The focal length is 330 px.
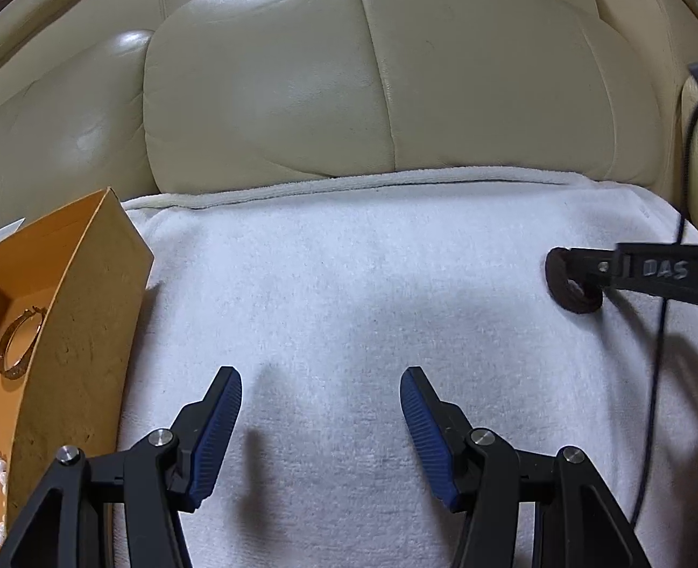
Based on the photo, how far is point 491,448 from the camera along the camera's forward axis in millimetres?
72

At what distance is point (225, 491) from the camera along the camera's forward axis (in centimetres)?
10.6

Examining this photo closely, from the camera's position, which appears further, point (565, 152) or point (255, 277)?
point (565, 152)

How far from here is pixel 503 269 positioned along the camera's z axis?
0.601 feet

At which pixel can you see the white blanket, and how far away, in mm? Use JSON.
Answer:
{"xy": [345, 296], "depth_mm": 176}

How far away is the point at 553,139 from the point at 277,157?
0.264 m

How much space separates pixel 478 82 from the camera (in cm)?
23.4

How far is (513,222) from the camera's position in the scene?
218 millimetres

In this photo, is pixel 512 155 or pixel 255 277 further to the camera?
pixel 512 155

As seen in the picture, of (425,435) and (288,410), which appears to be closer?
(425,435)

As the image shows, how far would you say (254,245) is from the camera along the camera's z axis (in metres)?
0.215

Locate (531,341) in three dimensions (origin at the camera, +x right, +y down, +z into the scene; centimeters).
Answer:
(9.3, 2.8, 14.6)

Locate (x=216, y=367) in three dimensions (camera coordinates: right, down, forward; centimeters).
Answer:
(-6.4, 4.1, 14.7)

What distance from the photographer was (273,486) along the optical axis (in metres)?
0.108

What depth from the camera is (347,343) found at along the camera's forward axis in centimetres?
15.4

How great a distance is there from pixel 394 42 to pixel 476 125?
9.9cm

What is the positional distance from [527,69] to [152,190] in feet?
1.339

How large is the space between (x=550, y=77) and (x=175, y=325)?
1.258 ft
